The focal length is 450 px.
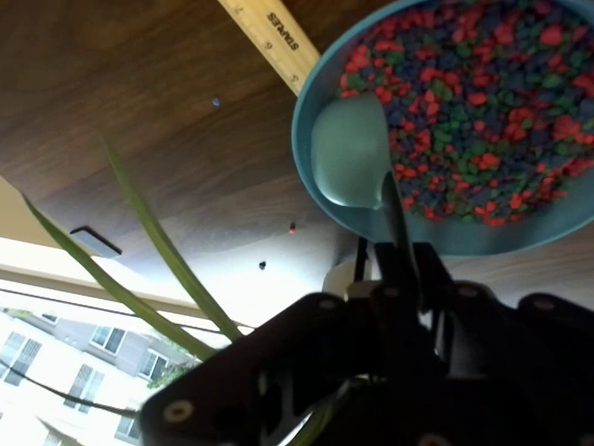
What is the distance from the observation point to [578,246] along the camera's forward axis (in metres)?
0.362

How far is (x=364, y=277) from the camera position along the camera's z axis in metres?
0.369

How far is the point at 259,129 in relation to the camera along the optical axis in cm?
33.1

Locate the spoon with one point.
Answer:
[351, 151]

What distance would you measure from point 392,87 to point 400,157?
47mm

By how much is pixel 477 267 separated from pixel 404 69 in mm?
240

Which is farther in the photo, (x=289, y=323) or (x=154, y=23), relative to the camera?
(x=154, y=23)

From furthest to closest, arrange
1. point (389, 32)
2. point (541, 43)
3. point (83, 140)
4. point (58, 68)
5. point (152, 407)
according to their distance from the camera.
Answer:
point (83, 140), point (58, 68), point (389, 32), point (541, 43), point (152, 407)

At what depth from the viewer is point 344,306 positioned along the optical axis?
0.119m

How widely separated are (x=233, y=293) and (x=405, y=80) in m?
0.363

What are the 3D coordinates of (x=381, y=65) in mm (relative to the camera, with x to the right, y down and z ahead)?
(44, -82, 236)

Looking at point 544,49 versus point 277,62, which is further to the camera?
point 277,62

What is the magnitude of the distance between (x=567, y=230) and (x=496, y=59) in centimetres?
11.1

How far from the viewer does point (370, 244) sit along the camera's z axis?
37.8cm

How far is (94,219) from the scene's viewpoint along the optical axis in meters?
0.473

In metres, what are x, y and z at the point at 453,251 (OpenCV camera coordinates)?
(0.105, 0.019, 0.299)

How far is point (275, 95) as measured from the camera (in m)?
0.305

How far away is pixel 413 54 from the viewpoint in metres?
0.227
